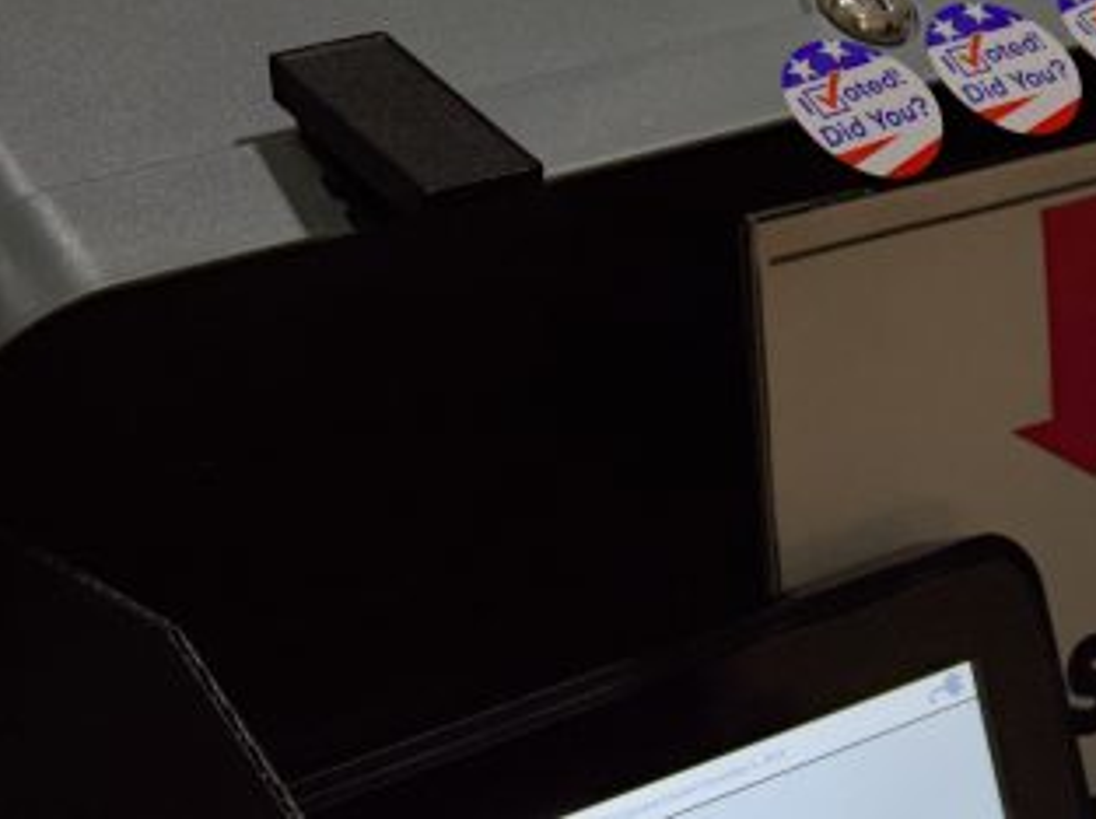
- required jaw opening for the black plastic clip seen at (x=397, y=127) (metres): 0.04
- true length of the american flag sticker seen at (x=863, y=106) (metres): 0.05
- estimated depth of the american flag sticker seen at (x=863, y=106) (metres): 1.48
